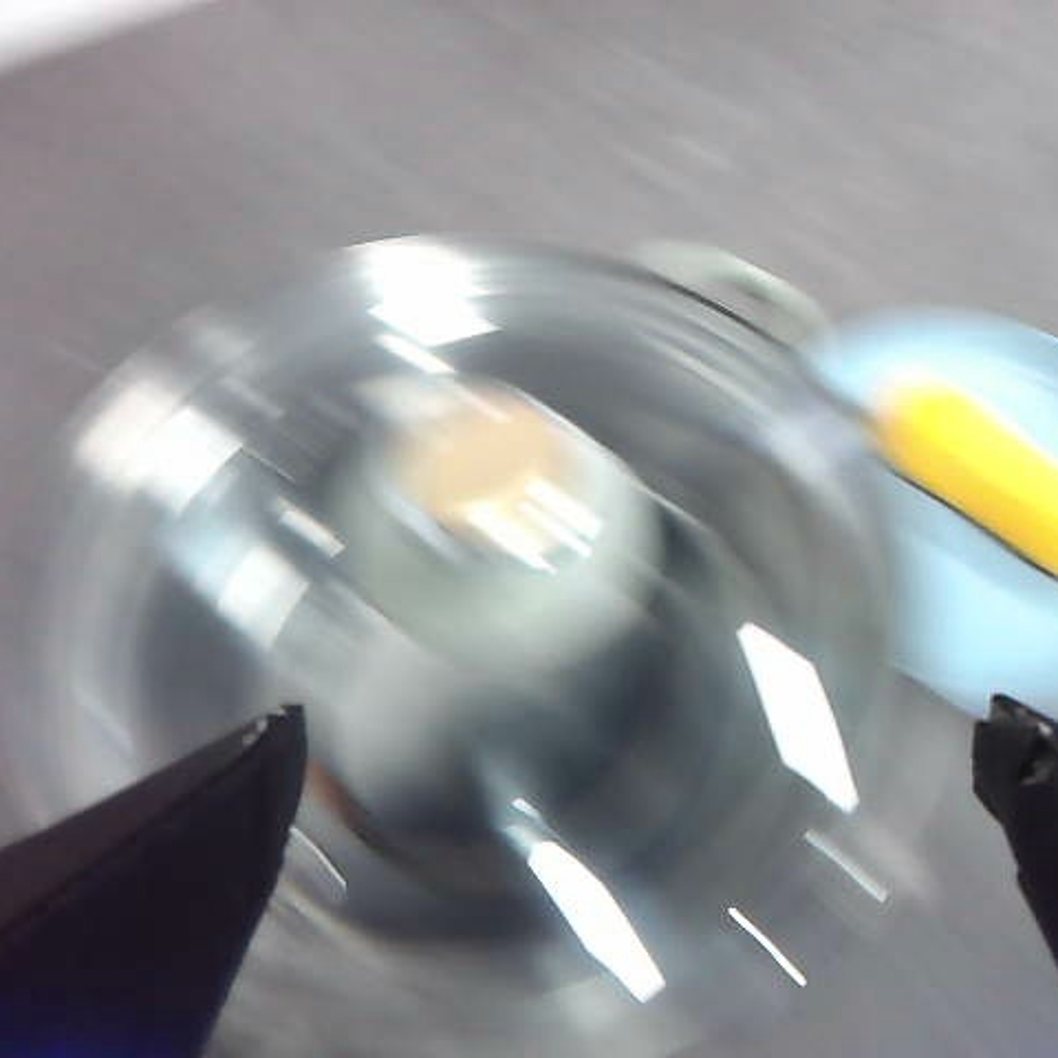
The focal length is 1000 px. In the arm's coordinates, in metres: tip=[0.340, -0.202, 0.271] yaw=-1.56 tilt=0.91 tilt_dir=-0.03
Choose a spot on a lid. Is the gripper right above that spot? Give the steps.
Lid: at (510, 508)
Where the gripper would land: (611, 994)
Offset right in the image ≈ -0.027 m
Offset up in the image ≈ 0.074 m
Image right, in the arm's axes = (cos(yaw), sin(yaw)) = (cos(-1.56), sin(-1.56)) = (0.011, -1.000)
Image up, in the arm's axes = (-sin(yaw), cos(yaw)) = (1.000, 0.011)
Move = offset right · image right + offset up · image up = -0.027 · (0.011, -1.000) + 0.074 · (1.000, 0.011) = (0.074, 0.028) m
Target = tip + move = (0.340, -0.202) + (0.074, 0.028) = (0.414, -0.174) m
Distance to move = √(0.074² + 0.028²) = 0.079 m
Lined up (within 0.02 m)? 0.079 ≥ 0.02, so no
